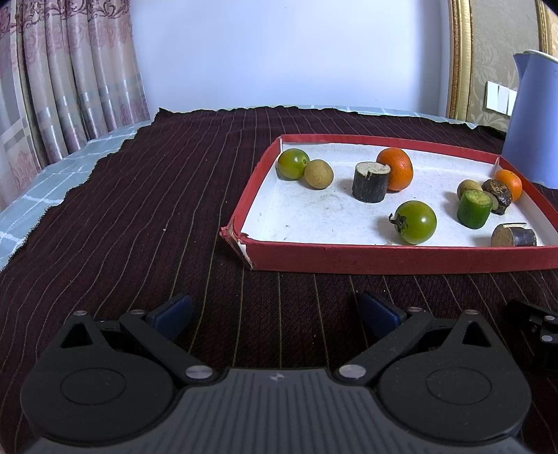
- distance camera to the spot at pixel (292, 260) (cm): 16.0
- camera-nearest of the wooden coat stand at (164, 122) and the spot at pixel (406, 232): not in this picture
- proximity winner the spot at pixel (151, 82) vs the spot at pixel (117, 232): spot at pixel (117, 232)
